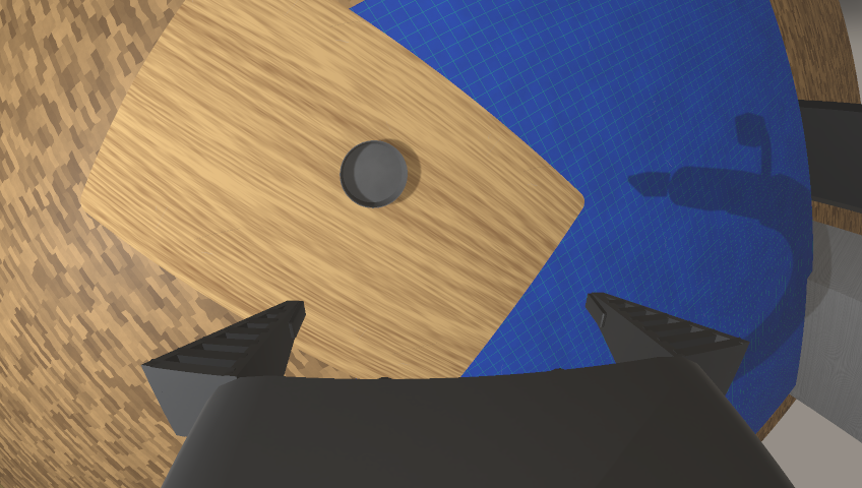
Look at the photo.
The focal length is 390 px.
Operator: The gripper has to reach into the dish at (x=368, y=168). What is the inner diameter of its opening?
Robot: 7.8cm.
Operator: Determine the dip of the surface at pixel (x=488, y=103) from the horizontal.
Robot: 0°.
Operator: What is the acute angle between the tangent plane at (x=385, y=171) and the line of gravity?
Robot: 90°.
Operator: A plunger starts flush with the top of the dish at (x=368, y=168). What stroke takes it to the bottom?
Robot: 1.8cm.
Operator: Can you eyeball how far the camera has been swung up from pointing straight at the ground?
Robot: 20°.
